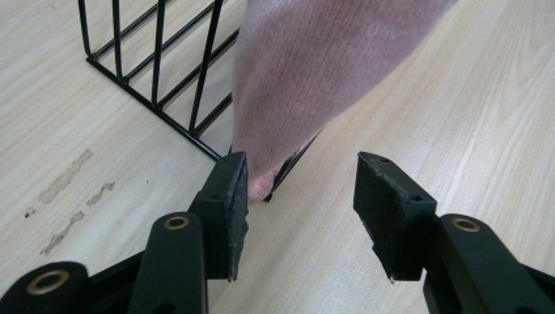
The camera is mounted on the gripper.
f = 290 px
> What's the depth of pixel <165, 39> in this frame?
0.216 meters
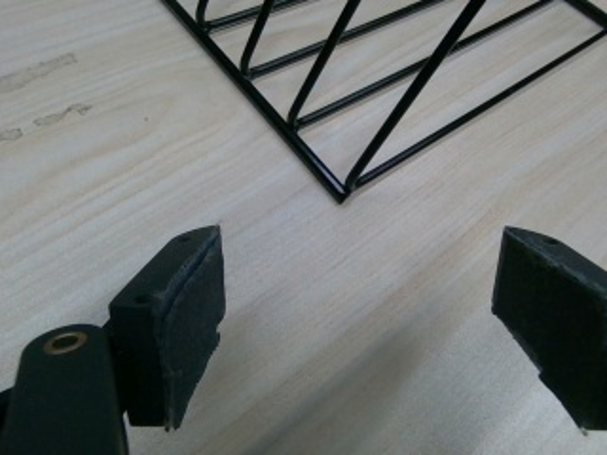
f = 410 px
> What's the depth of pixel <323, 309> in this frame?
0.127 meters
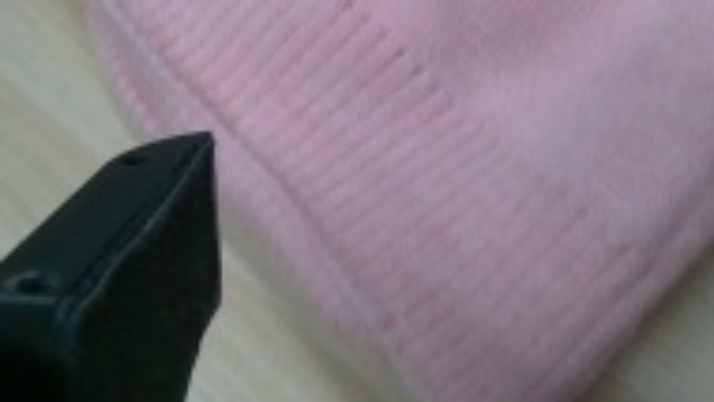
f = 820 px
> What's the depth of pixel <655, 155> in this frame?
0.142 meters
